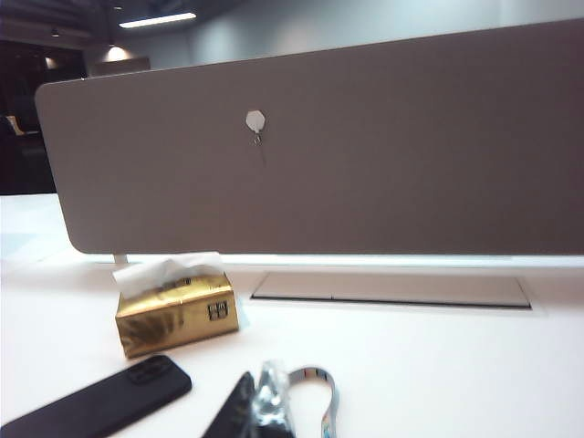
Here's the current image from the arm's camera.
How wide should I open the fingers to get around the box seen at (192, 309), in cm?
7.2 cm

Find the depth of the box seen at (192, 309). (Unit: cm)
49.4 cm

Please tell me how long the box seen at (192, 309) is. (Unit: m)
0.133 m

